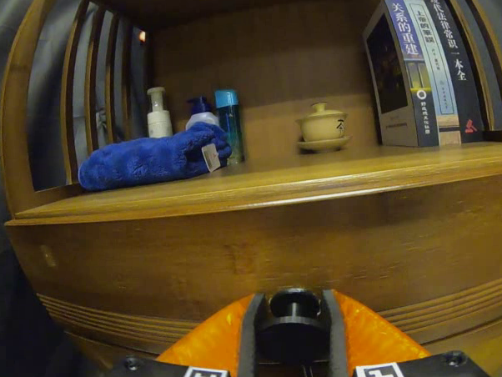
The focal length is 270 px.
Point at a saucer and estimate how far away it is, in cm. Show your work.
Position in the image: (324, 144)
Edges: (299, 146), (346, 142)
Apparent size = √((346 − 299)² + (146 − 142)²) = 47 px
True size ≈ 7.5 cm
Distance from the camera = focal length × true size ÷ apparent size = 270 × 7.5 ÷ 47 = 43.1 cm
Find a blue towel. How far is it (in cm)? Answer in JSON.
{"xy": [143, 161], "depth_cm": 26.4}
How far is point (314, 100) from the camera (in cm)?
49.1
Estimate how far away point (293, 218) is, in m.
0.136
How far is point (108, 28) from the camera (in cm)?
31.8
